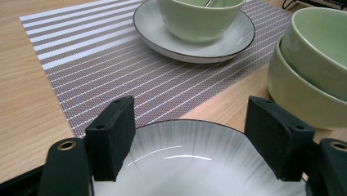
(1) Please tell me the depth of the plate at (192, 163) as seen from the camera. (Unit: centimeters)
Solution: 15.1 cm
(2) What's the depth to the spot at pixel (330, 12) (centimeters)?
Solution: 19.1 cm
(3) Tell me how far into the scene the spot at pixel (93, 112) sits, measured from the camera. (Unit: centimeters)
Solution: 18.9 cm
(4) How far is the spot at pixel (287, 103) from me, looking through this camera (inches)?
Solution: 7.0 in
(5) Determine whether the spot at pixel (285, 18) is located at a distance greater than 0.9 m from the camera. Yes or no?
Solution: no
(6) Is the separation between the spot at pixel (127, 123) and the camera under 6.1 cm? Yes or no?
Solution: no
